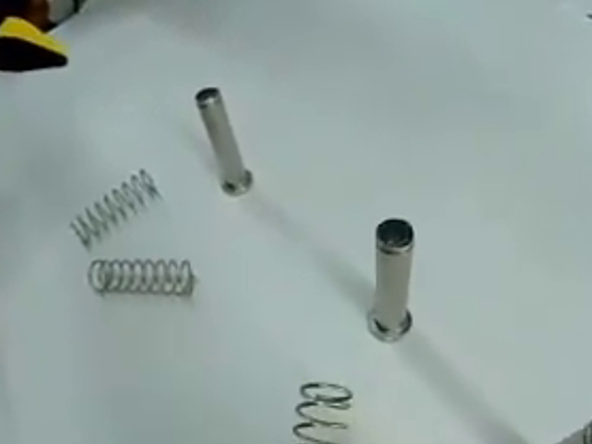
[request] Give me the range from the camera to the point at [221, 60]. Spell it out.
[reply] Thirty-four centimetres.
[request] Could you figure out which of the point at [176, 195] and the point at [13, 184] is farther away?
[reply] The point at [13, 184].
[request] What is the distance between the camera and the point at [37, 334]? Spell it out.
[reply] Twenty centimetres.
